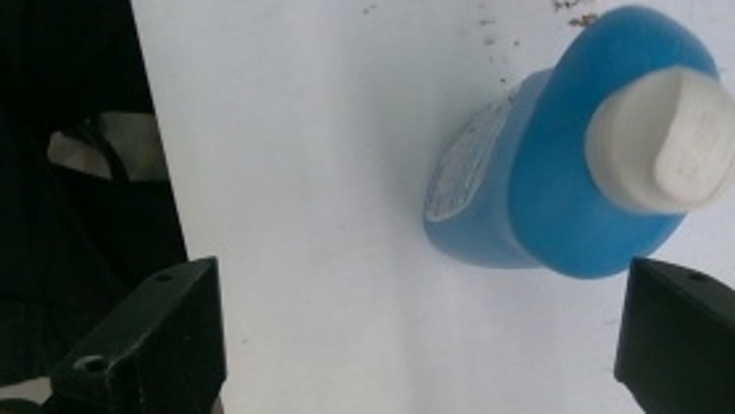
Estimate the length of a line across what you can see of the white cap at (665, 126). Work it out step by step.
Physical span ≈ 3.1 cm
Edge pixels: (665, 69), (665, 212)
Span in pixels = 212 - 69 = 143 px
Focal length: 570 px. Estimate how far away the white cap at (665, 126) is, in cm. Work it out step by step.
Distance from the camera = focal length * physical span / span in pixels = 570 * 3.1 / 143 = 12.4 cm
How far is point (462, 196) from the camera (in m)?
0.221
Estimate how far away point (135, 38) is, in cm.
44.4
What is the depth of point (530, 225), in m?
0.159
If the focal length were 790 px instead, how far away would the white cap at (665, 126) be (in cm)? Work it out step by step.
Distance from the camera = focal length * physical span / span in pixels = 790 * 3.1 / 143 = 17.1 cm
